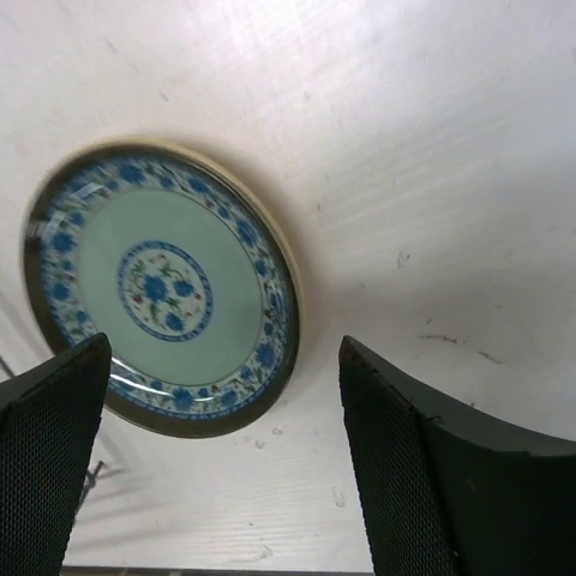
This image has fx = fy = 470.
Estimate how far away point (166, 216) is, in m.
0.215
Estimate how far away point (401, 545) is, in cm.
9.0
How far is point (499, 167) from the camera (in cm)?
16.7
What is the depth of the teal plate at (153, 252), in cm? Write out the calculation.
Physical size ≈ 14.8 cm
Opposite edges: (55, 174), (275, 399)
Size in pixels = √((275 − 55)² + (399 − 174)²) = 315 px
Depth = focal length × physical size / size in pixels = 470 × 14.8 / 315 = 22.1 cm
